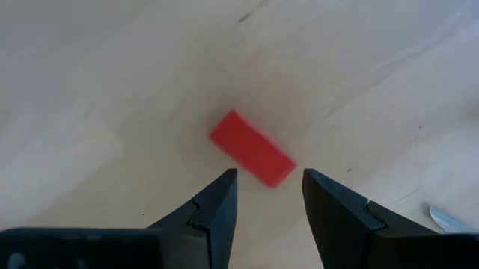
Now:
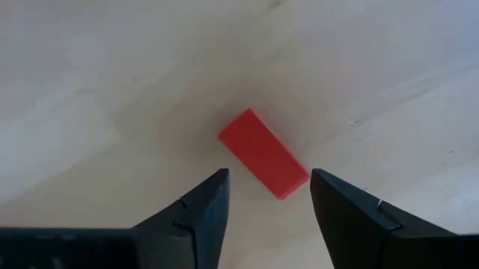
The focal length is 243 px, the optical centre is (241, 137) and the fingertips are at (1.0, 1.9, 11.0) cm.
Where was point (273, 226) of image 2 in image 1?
[267, 214]
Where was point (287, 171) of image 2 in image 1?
[274, 162]
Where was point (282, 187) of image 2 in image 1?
[272, 178]
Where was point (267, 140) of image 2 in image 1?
[251, 135]
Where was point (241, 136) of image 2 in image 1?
[229, 135]
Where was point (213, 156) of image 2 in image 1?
[206, 155]
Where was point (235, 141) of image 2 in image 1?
[224, 140]
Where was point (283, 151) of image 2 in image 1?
[268, 144]
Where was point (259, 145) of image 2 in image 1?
[244, 140]
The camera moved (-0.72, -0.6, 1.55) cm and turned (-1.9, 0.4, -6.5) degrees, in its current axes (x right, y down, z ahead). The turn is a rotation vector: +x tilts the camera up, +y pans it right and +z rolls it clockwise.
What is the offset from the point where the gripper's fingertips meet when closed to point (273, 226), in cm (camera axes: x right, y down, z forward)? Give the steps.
Match in image 1: (267, 214)
Lens distortion: small
Corrected for the turn = (267, 214) rotated by (1.9, -0.4, 6.5) degrees = (257, 208)
Shift in y = 208 - 226 = -18 px
Pixels from centre = 208 - 137 = 71 px
Depth = (focal length * move down - pixels from centre * move ahead) / shift = (243 * (-0.6) - 71 * 1.55) / (-18) = (-145.8 - 110.05) / (-18) = -255.85 / (-18) = 14.2 cm
Right of the camera = (x - centre x) * depth / focal length = (273 - 241) * 14.2 / 243 = 1.9 cm
Down from the camera = (y - centre y) * depth / focal length = (226 - 137) * 14.2 / 243 = 5.2 cm
Offset = (right, down, depth) - fingertips = (1.9, 5.2, 14.2) - (1.0, 1.9, 11.0) = (0.9, 3.3, 3.2) cm
Between the fingers? no
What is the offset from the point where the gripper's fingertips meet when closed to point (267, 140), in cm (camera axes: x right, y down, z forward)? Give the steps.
Match in image 1: (251, 135)
Lens distortion: small
Corrected for the turn = (251, 135) rotated by (1.9, -0.4, 6.5) degrees = (250, 128)
Shift in x = 250 - 267 = -17 px
Pixels from centre = 250 - 241 = 9 px
Depth = (focal length * move right - pixels from centre * move ahead) / shift = (243 * (-0.72) - 9 * 1.55) / (-17) = (-174.96 - 13.95) / (-17) = -188.91 / (-17) = 11.1 cm
Right of the camera = (x - centre x) * depth / focal length = (267 - 241) * 11.1 / 243 = 1.2 cm
Down from the camera = (y - centre y) * depth / focal length = (140 - 137) * 11.1 / 243 = 0.1 cm
Offset = (right, down, depth) - fingertips = (1.2, 0.1, 11.1) - (1.0, 1.9, 11.0) = (0.2, -1.8, 0.1) cm
Between the fingers? maybe
